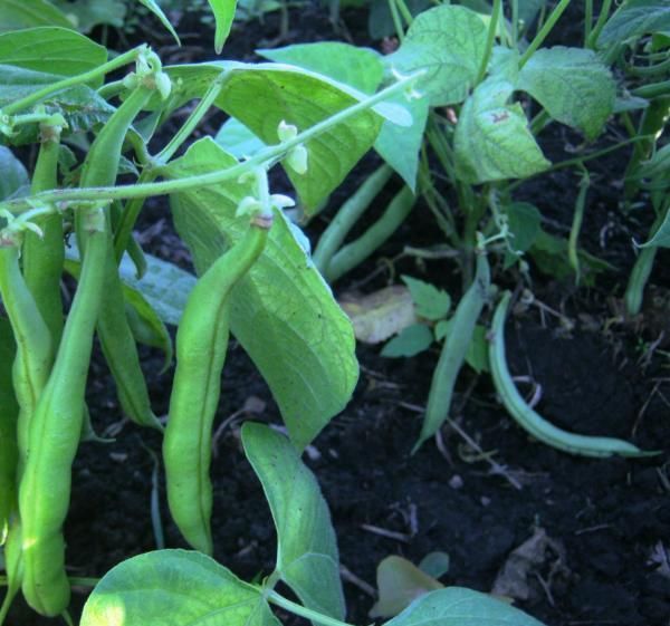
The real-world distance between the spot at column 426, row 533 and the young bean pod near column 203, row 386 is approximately 6.9 inches.
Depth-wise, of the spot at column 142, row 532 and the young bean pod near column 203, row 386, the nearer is the young bean pod near column 203, row 386.
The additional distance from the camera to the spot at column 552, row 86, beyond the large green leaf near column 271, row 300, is 4.0 inches.
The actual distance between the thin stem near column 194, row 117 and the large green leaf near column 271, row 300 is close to 2.5 inches.
